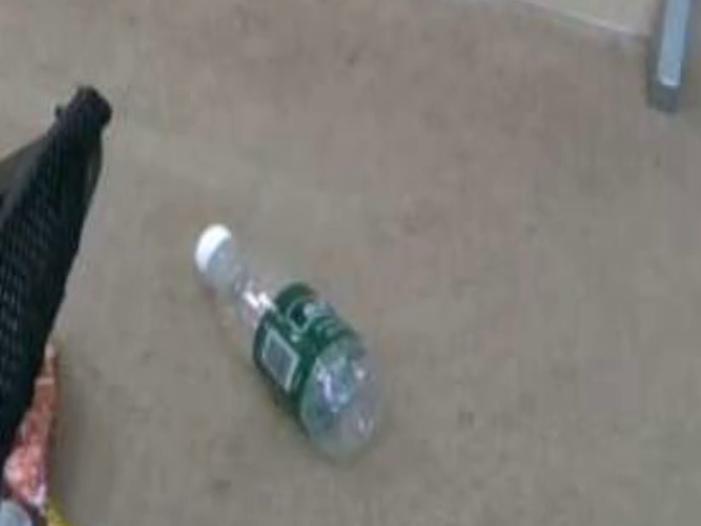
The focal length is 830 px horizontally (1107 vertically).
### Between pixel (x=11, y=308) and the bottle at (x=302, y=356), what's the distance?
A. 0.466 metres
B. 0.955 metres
A

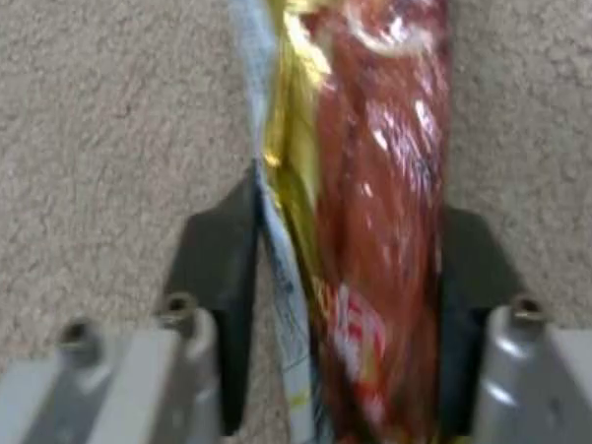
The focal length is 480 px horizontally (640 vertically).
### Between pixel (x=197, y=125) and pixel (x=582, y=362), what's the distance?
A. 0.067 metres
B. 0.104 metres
B

